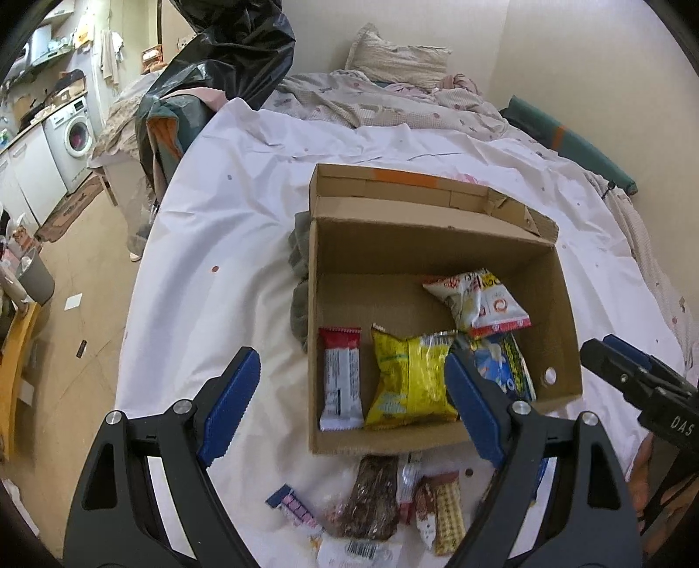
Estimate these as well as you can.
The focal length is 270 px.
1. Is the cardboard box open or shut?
It's open.
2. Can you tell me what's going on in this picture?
A gripper with black and blue fingers is positioned over a bed covered with a white sheet, where an open cardboard box holds several colourful packets and more packets lie in front of it.
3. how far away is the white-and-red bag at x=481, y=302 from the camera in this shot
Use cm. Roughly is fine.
It's about 26 cm away.
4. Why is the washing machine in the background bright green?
The washing machine is actually white, not green.
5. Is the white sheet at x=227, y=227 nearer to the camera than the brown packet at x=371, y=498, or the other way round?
the brown packet
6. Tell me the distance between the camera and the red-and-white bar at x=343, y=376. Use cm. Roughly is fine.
Around 25 cm.
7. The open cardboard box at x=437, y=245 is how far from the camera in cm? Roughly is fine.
Maybe 26 cm.
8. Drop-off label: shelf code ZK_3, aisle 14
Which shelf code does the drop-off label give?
The label gives shelf code ZK_3.
